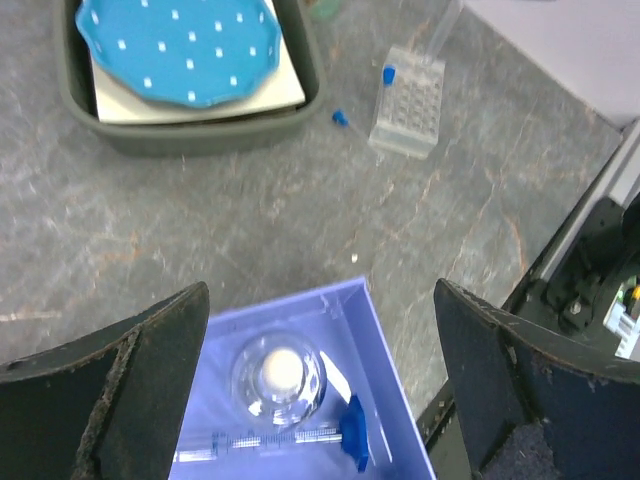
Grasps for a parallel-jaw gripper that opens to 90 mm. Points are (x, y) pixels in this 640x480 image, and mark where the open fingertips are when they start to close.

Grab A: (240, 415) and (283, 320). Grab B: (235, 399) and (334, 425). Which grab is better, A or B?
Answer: A

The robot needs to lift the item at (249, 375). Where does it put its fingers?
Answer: [[250, 422], [313, 334]]

